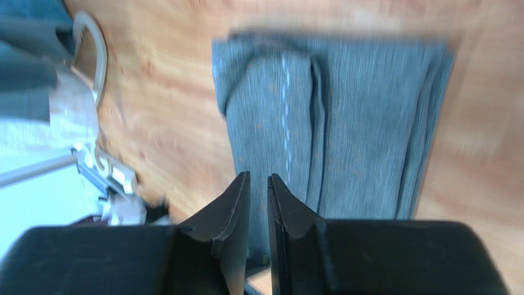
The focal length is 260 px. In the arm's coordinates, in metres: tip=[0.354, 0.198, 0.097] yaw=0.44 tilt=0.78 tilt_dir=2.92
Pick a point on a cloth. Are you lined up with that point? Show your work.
Cloth: pixel (330, 101)
Where the gripper would land if it went straight down: (322, 133)
Error right in the image ≈ 0.003 m
Error up in the image ≈ 0.025 m
Image right, in the arm's axes = (cos(yaw), sin(yaw)) = (cos(0.44), sin(0.44)) = (0.905, 0.426)
Image up, in the arm's axes = (-sin(yaw), cos(yaw)) = (-0.426, 0.905)
Move = error right × image right + error up × image up = 0.003 × (0.905, 0.426) + 0.025 × (-0.426, 0.905) = (-0.008, 0.024) m
Goal = tip + move = (0.354, 0.198) + (-0.008, 0.024) = (0.346, 0.222) m
Distance to move = √((-0.008)² + 0.024²) = 0.025 m
Lined up (within 0.02 m)? 0.025 ≥ 0.02, so no
